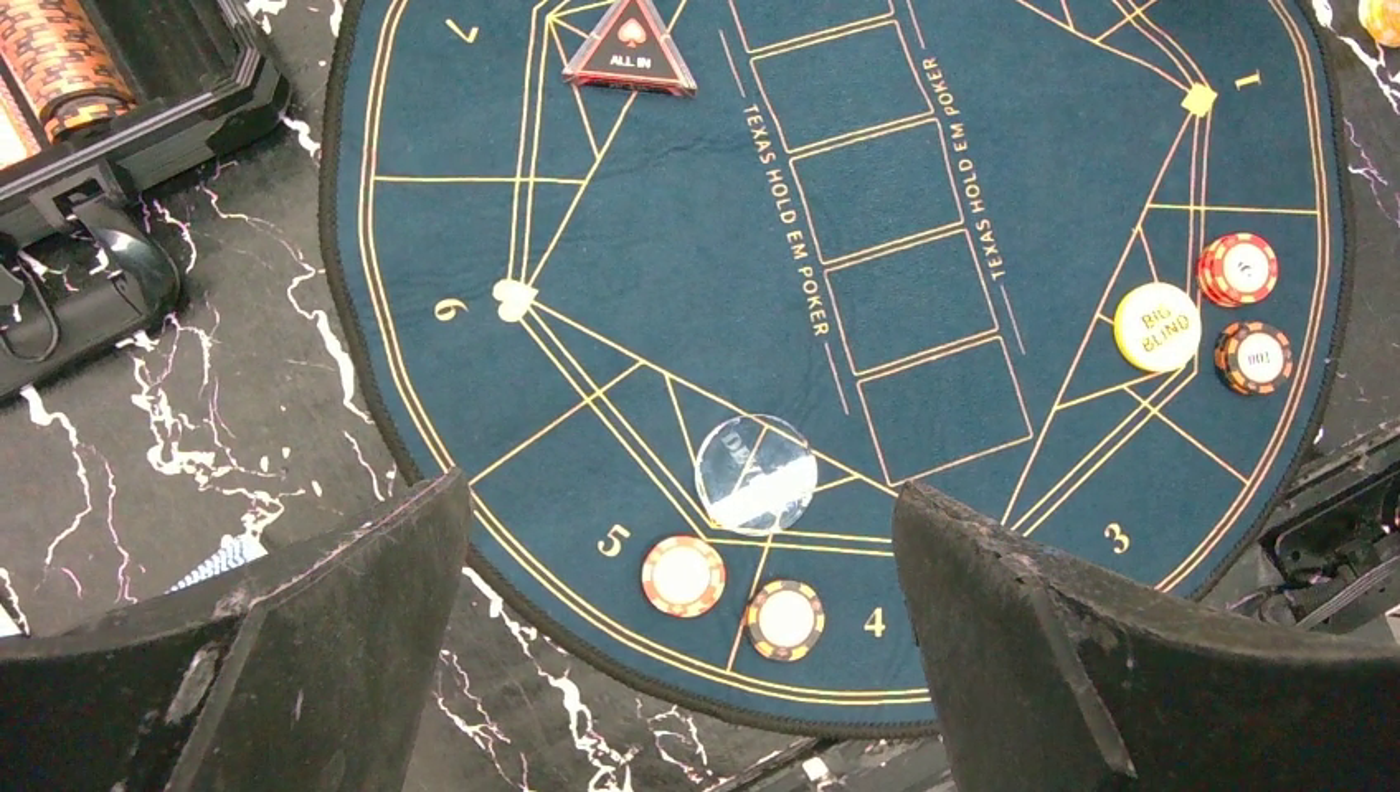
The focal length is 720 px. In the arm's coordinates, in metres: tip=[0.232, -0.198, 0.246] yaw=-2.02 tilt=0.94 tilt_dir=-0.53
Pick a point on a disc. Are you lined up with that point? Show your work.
Disc: at (682, 568)
Where the gripper would land if it went straight down: (632, 464)
Offset right in the image ≈ 0.025 m
Offset up in the image ≈ -0.052 m
Image right, in the arm's axes = (cos(yaw), sin(yaw)) = (cos(-2.02), sin(-2.02)) = (-0.434, -0.901)
Image up, in the arm's axes = (-sin(yaw), cos(yaw)) = (0.901, -0.434)
Move = offset right × image right + offset up × image up = 0.025 × (-0.434, -0.901) + (-0.052) × (0.901, -0.434) = (-0.058, 0.000) m
New position = tip + move = (0.232, -0.198) + (-0.058, 0.000) = (0.174, -0.198) m
Distance to move = √((-0.058)² + 0.000²) = 0.058 m
Lined up (within 0.02 m)? 0.058 ≥ 0.02, so no
